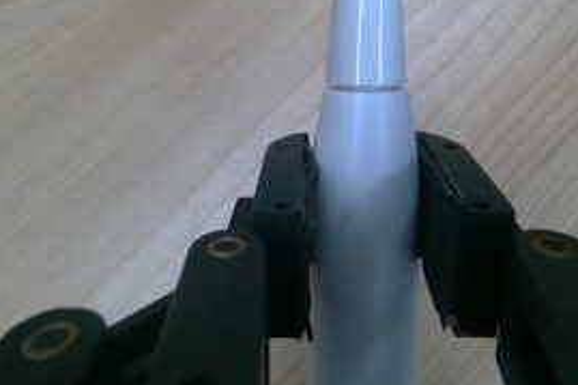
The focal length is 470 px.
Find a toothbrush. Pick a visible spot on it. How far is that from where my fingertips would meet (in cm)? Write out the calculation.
Where the fingertips would meet: pixel (353, 177), depth ≈ 11.4 cm
Toothbrush: pixel (366, 261), depth ≈ 9.1 cm
Ahead = object depth - fingertip depth = 9.1 - 11.4 = -2.3 cm
Right of the fingertips ≈ 0.1 cm
Down from the fingertips ≈ 1.5 cm
Total distance = √(ahead² + right² + down²) = √((-2.3)² + 0.1² + 1.5²) = 2.7 cm
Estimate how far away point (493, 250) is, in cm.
7.5
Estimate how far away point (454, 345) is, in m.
0.146
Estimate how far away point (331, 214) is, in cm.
9.2
